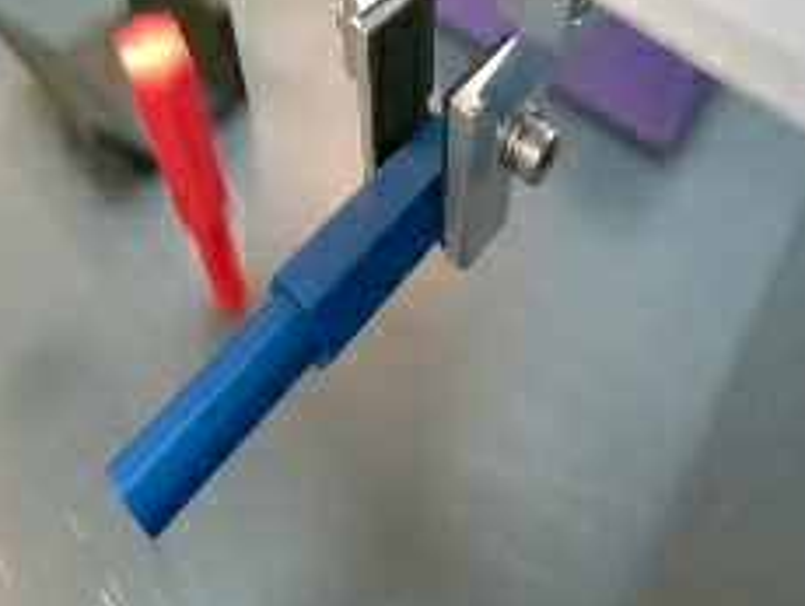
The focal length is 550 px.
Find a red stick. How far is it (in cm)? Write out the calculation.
Position in the image: (152, 50)
Edge pixels: (166, 172), (215, 154)
Apparent span = √((215 - 166)² + (172 - 154)²) = 52 px
True span ≈ 1.8 cm
Distance from the camera = focal length · true span / apparent span = 550 · 1.8 / 52 = 19.0 cm
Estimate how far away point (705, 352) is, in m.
0.241
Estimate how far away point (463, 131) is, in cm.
12.3
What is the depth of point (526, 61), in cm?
12.0
